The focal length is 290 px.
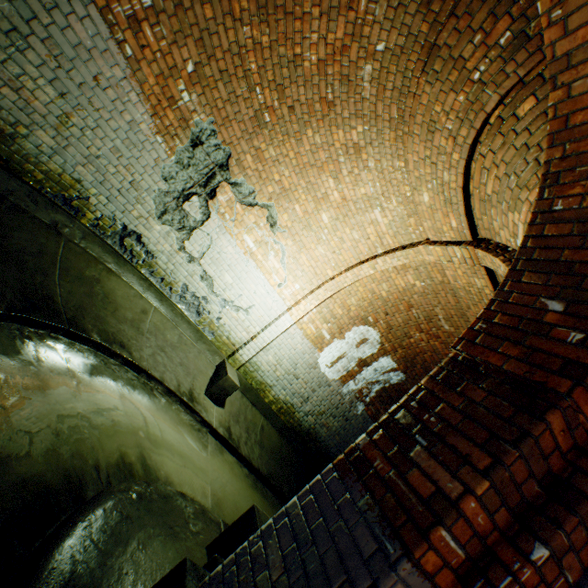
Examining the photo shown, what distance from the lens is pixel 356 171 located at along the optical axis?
4.84 meters

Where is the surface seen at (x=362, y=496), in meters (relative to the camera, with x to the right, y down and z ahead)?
(0.36, 1.07, 1.55)

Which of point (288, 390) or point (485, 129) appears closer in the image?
point (485, 129)

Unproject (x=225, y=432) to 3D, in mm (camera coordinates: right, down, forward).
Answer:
(-1157, 2337, 4969)

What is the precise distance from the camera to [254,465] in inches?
201

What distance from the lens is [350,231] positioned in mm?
5703

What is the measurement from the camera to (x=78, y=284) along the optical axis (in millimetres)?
3809

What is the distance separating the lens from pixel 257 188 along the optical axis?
5.12m

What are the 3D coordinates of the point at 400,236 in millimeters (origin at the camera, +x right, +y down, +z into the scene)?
(1927, -1043, 5340)

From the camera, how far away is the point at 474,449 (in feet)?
4.66

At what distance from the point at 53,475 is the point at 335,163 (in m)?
5.01

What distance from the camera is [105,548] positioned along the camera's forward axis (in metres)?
1.86

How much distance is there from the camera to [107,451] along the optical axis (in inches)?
104

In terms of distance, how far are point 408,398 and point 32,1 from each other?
13.0 ft

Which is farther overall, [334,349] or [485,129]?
[334,349]

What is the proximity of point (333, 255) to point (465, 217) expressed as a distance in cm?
259

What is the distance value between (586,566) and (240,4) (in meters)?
4.95

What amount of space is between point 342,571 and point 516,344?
1.47 metres

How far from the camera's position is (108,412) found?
3.00 m

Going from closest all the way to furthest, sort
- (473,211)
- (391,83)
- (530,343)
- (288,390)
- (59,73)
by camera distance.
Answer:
(530,343) < (59,73) < (391,83) < (473,211) < (288,390)

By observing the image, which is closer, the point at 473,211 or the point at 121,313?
the point at 473,211

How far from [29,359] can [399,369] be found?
6838 mm

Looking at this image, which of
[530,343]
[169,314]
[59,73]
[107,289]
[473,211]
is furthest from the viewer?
[169,314]
